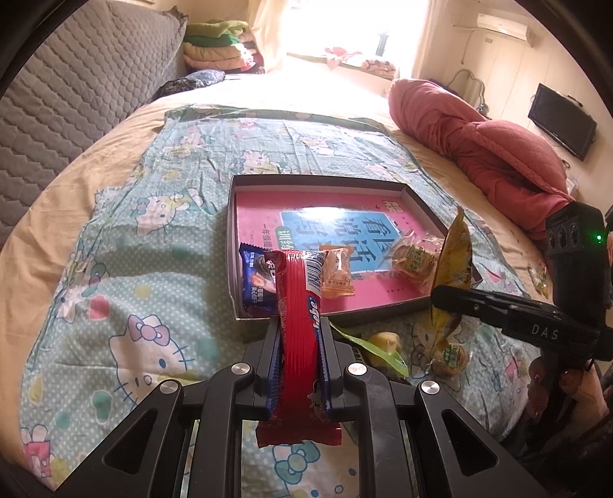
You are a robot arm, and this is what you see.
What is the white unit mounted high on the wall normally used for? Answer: Cooling or heating the room
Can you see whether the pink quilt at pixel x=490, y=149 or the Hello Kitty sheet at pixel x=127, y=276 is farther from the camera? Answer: The pink quilt.
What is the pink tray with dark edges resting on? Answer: The Hello Kitty sheet on the bed
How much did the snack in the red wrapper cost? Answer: The photo doesn't show a price, so I can't tell.
